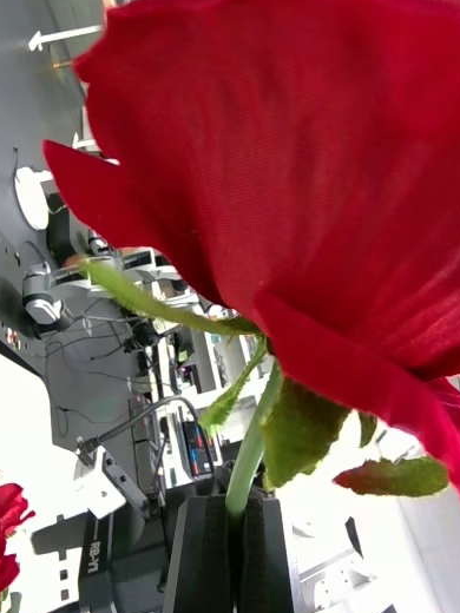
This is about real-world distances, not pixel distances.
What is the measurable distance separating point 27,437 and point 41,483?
134mm

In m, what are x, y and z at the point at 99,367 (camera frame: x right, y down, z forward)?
(-1.165, 0.538, 4.196)

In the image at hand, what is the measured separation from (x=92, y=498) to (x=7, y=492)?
304 mm

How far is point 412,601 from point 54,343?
14.825 feet

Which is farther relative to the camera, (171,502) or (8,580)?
(8,580)

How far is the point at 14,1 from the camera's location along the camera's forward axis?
13.061 feet

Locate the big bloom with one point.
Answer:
(346, 139)

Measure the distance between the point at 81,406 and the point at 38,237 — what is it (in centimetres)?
128.9

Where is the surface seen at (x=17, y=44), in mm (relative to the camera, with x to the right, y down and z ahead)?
(-1821, -2250, 3825)

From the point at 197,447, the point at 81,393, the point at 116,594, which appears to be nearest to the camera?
the point at 116,594

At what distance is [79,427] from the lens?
3368mm

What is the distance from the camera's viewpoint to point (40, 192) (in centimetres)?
337.1

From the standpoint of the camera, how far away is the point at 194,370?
6.143 metres

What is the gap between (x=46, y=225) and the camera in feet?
11.505

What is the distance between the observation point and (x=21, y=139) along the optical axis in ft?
11.275

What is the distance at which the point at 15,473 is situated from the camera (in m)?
0.640

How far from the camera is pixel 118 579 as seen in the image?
0.364 meters

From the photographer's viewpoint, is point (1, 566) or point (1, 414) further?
point (1, 414)
